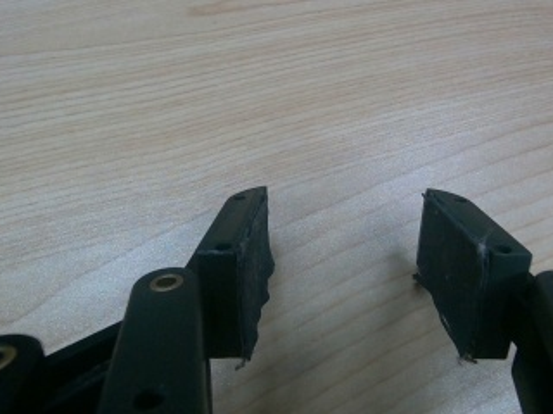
For the point at (413, 42) and the point at (372, 337), whose distance to the camera is larger?
A: the point at (372, 337)
B: the point at (413, 42)
B

how far away is the point at (180, 111) from the point at (324, 209)
A: 2.5 inches
B: 0.6 inches
C: 1.2 inches
D: 5.2 inches
A

Which has more distance from the camera: the point at (324, 209) or the point at (514, 23)?
A: the point at (514, 23)
B: the point at (324, 209)
A

What's the z-distance of the point at (387, 88) from the camera?
A: 1.8 inches
B: 2.6 inches
C: 3.7 inches
D: 5.4 inches
D

Let me check the distance from the point at (413, 42) to the point at (387, 88).
A: 0.6 inches
B: 0.1 inches
C: 0.3 inches
D: 1.1 inches
D

Which sits in front relative to the camera, the point at (533, 376) or the point at (180, 111)?
A: the point at (180, 111)
B: the point at (533, 376)
B

how far the point at (372, 337) from the point at (533, 376)
A: 3.8 inches
B: 0.8 inches
C: 1.8 inches
D: 0.4 inches
C

